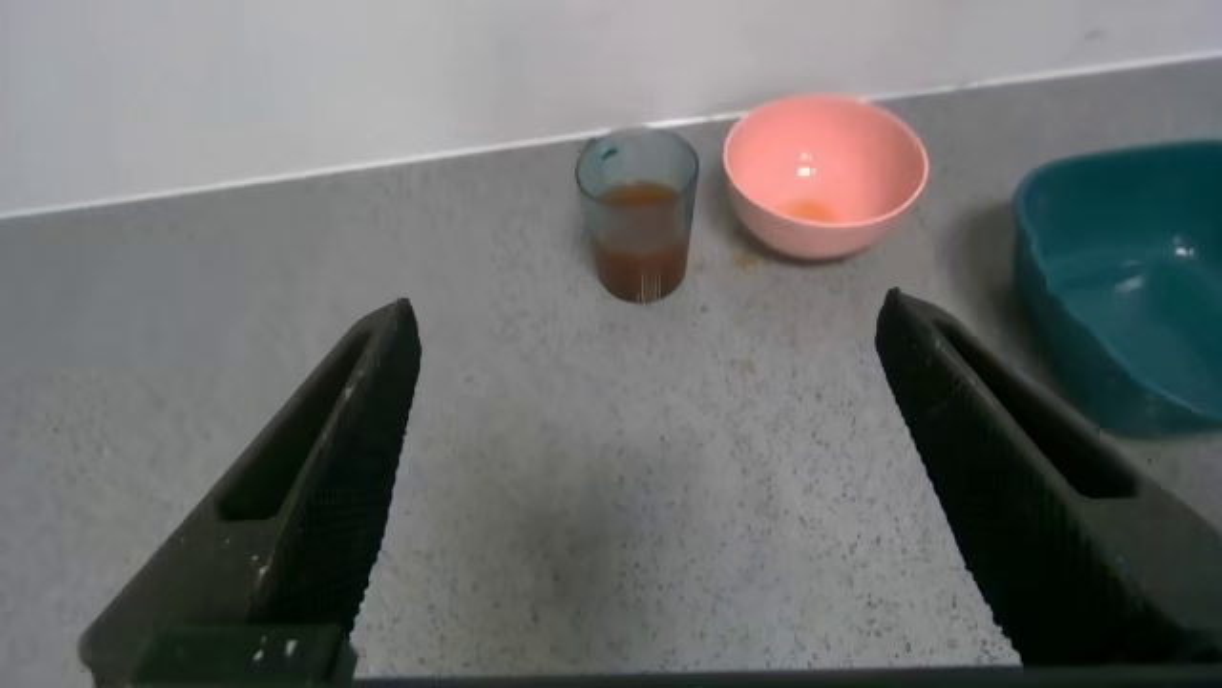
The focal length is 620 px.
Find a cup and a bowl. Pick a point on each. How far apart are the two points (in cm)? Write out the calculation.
Cup: at (640, 211), depth: about 39.4 cm
Bowl: at (823, 176), depth: about 52.2 cm
Difference in the image plane: about 17.4 cm
Depth difference = 52.2 - 39.4 = 12.8 cm
Total distance = sqrt(difference in the image plane^2 + depth difference^2) = sqrt(17.4^2 + 12.8^2) = 21.6 cm
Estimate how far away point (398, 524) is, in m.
0.40
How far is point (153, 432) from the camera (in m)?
0.46
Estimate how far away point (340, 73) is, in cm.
54.4
